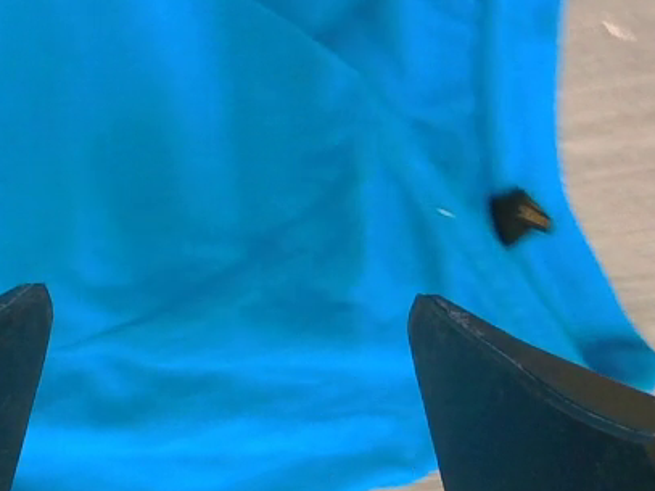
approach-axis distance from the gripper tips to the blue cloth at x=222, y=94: 6.7 cm.
